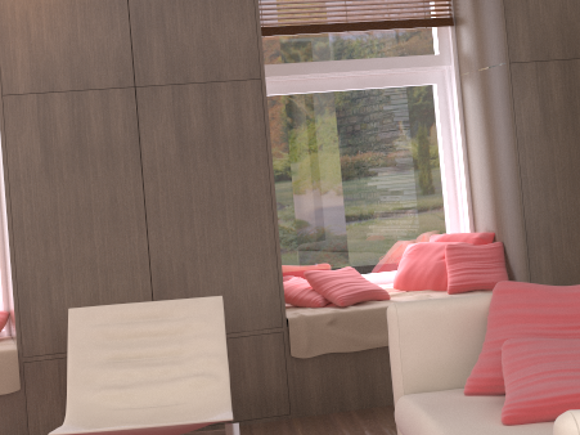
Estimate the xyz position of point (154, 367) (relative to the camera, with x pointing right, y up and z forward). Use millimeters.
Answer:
(-588, -648, 4979)

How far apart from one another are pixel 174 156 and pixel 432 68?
1.96 m

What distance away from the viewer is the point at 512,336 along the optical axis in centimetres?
413

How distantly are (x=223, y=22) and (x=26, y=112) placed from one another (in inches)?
44.9

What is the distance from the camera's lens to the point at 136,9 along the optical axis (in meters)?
5.84

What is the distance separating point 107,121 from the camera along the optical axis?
5802mm

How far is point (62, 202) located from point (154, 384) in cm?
127

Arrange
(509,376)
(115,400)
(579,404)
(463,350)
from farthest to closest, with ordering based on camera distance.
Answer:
(115,400)
(463,350)
(509,376)
(579,404)

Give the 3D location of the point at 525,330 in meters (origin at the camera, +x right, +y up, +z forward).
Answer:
(0.83, -0.39, 4.13)

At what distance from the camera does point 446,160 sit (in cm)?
711

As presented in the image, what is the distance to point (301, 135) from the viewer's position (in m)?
6.86

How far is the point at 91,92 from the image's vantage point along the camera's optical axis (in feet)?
19.0

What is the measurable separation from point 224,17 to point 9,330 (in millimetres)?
2079

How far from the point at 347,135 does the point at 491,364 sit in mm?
3048

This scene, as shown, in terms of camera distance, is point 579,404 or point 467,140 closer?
point 579,404

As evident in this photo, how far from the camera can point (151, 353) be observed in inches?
198

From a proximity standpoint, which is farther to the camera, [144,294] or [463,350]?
[144,294]

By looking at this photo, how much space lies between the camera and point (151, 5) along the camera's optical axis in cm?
586

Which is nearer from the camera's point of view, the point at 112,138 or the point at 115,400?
the point at 115,400

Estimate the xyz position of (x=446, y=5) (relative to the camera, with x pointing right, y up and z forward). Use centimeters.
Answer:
(96, 130, 697)

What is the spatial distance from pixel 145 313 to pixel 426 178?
8.44ft

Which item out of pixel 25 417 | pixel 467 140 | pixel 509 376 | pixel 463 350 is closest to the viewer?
pixel 509 376

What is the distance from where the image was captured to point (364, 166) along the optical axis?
22.9ft
